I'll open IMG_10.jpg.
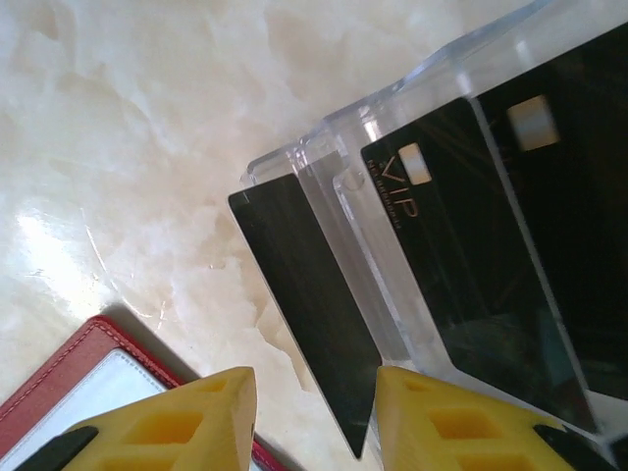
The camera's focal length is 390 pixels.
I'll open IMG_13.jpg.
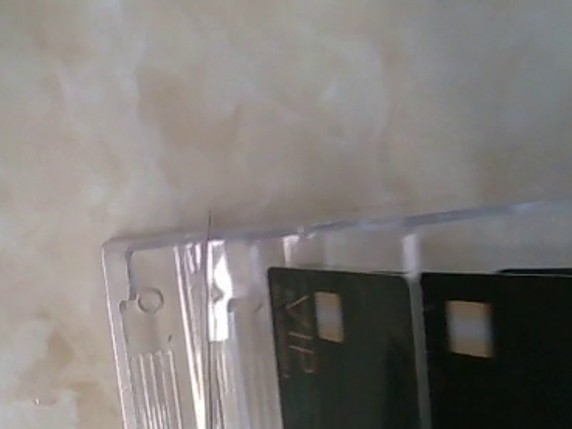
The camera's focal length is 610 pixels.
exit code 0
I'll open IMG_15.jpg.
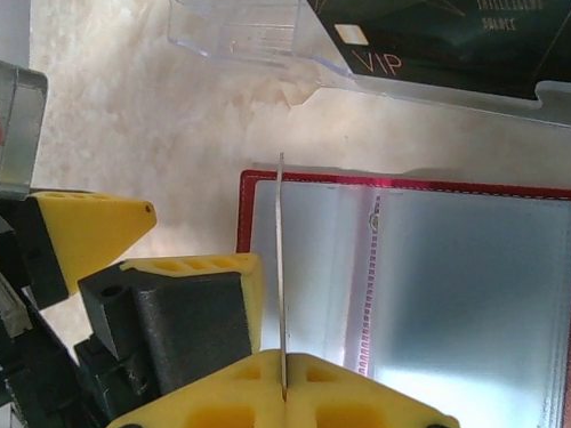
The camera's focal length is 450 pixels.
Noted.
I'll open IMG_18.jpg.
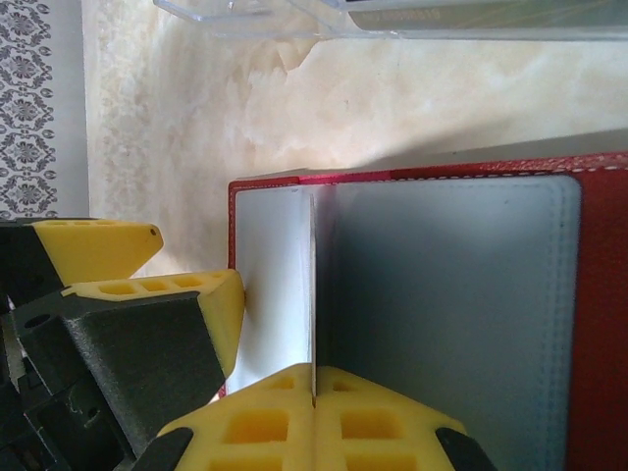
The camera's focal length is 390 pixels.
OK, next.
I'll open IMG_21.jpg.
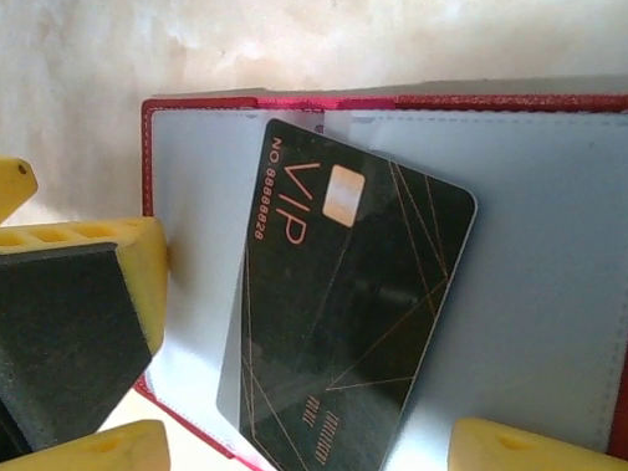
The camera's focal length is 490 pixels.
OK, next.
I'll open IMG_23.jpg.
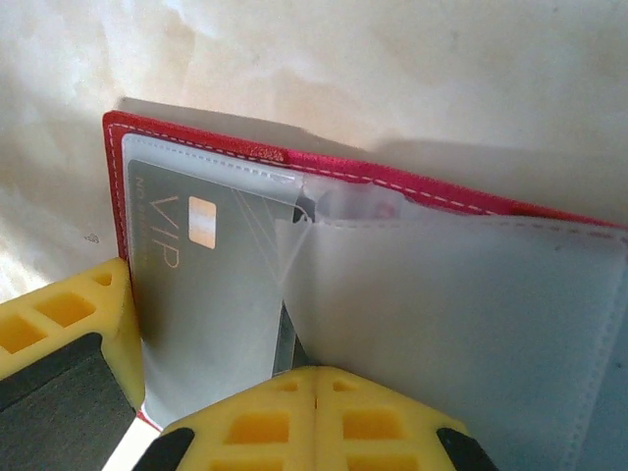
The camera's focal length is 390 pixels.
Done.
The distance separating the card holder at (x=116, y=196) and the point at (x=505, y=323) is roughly 10.4 cm.
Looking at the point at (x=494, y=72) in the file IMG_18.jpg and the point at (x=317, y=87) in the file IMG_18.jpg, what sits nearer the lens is the point at (x=494, y=72) in the file IMG_18.jpg.
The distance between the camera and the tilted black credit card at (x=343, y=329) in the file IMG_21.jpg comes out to 10.9 cm.
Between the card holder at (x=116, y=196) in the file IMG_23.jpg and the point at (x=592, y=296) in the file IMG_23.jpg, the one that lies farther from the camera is the card holder at (x=116, y=196) in the file IMG_23.jpg.
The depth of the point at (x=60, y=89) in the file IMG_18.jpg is 55.9 cm.
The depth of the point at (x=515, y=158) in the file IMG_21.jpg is 8.7 cm.
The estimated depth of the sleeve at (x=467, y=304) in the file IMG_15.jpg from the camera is 14.2 cm.
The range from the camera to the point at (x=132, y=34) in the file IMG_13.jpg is 17.4 cm.
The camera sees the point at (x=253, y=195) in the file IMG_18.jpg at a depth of 15.6 cm.
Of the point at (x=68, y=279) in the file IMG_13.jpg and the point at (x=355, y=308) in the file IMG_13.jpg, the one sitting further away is the point at (x=68, y=279) in the file IMG_13.jpg.
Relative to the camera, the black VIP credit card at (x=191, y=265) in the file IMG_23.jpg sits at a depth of 9.8 cm.
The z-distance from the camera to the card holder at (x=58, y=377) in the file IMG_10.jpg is 14.5 cm.
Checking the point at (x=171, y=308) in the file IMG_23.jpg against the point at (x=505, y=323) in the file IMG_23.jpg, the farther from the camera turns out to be the point at (x=171, y=308) in the file IMG_23.jpg.
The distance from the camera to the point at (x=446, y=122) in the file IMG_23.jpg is 6.7 cm.
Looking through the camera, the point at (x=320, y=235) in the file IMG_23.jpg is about 7.8 cm away.
